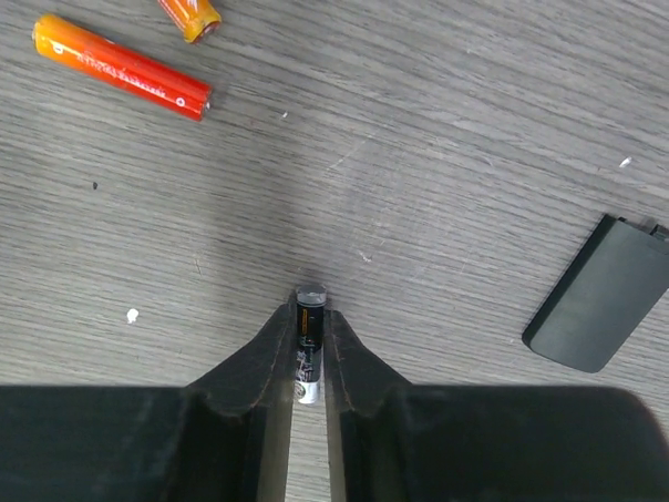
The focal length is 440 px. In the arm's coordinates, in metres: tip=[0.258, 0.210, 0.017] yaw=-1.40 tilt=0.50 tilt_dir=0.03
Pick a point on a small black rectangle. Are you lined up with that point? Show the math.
Small black rectangle: pixel (616, 279)
Going straight down, the gripper lands at: (308, 318)
Gap right in the image ≈ 0.111 m
Gap up in the image ≈ 0.010 m
Image right, in the arm's axes = (cos(yaw), sin(yaw)) = (cos(-1.40), sin(-1.40)) = (0.170, -0.985)
Image up, in the arm's axes = (-sin(yaw), cos(yaw)) = (0.985, 0.170)
Move = gap right × image right + gap up × image up = 0.111 × (0.170, -0.985) + 0.010 × (0.985, 0.170) = (0.029, -0.108) m
New position = tip + move = (0.258, 0.210) + (0.029, -0.108) = (0.287, 0.102) m
Length of the move = √(0.029² + (-0.108)²) = 0.112 m
Lined up (within 0.02 m)? 0.112 ≥ 0.02, so no
